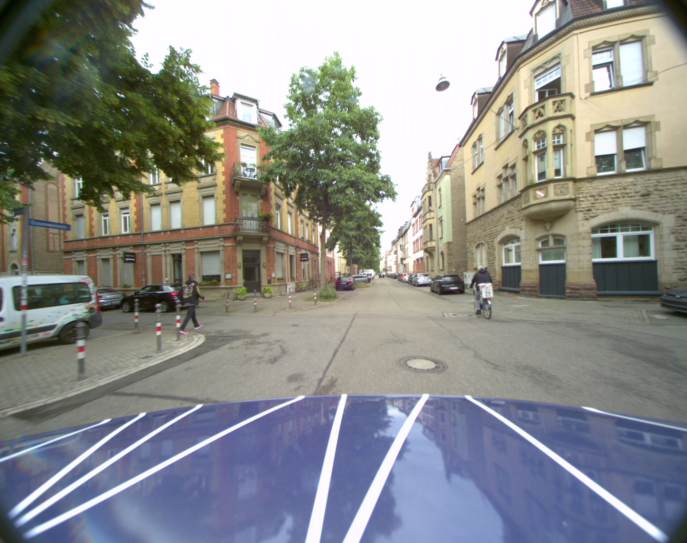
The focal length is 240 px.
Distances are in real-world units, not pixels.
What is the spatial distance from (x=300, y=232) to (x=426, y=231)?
56.5 ft

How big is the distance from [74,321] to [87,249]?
19.5 metres

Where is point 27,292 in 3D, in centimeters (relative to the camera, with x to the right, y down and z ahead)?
(-713, 40, 541)

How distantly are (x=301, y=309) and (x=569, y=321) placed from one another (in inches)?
415

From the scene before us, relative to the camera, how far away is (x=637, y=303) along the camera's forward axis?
10.0 meters

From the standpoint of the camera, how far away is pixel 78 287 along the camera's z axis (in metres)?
6.35

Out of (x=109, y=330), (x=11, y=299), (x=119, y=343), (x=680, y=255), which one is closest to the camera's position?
(x=11, y=299)

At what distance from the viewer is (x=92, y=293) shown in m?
6.63

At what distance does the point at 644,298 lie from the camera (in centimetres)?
1001

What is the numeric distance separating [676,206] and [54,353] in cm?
2114

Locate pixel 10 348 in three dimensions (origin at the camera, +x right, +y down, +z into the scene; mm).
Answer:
(-6998, 1547, 5051)

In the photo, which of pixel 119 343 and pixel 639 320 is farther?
pixel 639 320

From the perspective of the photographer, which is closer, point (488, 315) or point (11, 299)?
point (11, 299)

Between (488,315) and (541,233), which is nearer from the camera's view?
(488,315)

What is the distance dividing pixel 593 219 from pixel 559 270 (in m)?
2.48

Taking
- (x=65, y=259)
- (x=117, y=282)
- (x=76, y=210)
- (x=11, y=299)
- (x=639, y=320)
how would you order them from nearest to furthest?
(x=11, y=299) → (x=639, y=320) → (x=117, y=282) → (x=76, y=210) → (x=65, y=259)

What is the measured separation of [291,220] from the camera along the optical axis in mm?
21982

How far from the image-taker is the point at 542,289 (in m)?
11.9

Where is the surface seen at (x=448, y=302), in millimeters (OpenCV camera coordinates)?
(5702, 1554, 13333)

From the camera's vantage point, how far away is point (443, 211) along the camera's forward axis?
26930mm

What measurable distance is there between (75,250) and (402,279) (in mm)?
36566

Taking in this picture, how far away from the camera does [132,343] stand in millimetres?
6606

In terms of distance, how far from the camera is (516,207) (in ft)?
42.2
